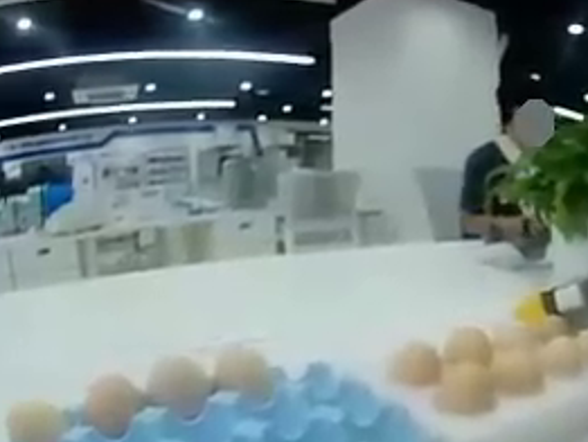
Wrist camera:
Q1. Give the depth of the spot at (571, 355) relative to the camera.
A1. 1.0ft

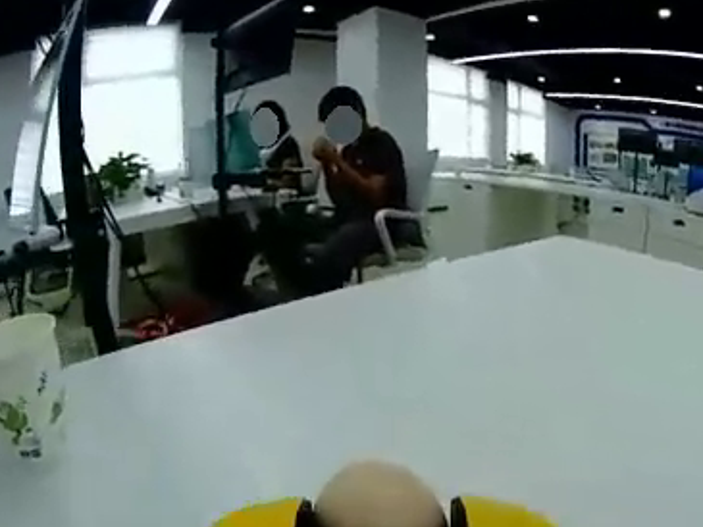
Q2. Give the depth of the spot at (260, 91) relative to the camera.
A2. 14.6ft

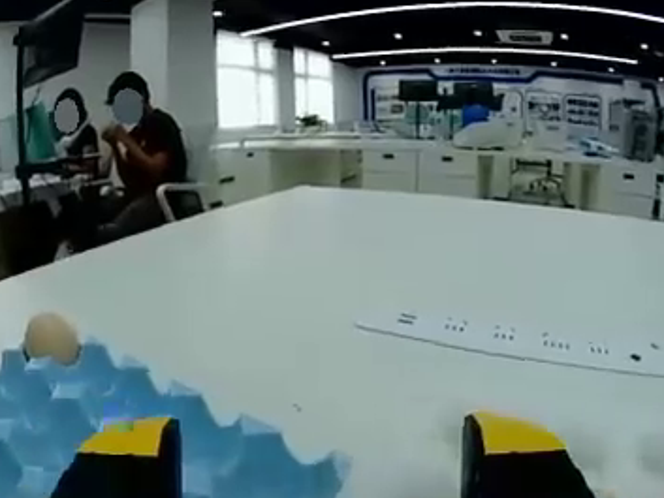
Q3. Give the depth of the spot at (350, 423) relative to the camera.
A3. 0.7ft

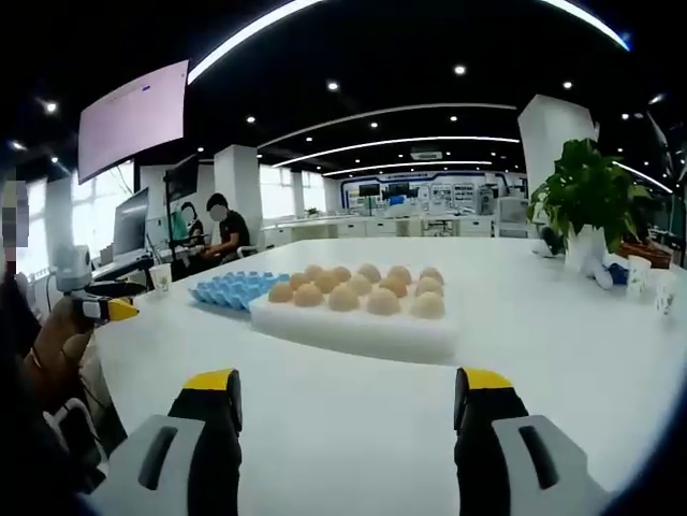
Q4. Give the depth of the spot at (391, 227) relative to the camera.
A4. 9.0ft

